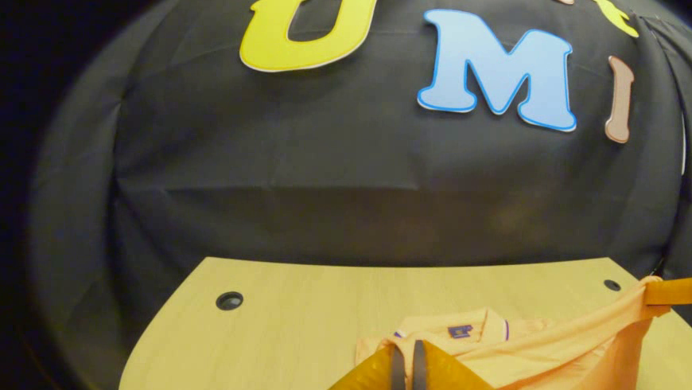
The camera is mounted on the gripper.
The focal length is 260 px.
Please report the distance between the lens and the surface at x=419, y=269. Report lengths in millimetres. about 533 millimetres
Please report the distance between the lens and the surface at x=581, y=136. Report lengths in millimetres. about 417 millimetres
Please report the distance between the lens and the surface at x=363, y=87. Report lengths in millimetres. about 509 millimetres
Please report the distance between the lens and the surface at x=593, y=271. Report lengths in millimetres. about 407 millimetres
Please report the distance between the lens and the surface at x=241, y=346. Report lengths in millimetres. about 314 millimetres
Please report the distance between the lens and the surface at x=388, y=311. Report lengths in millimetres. about 406 millimetres
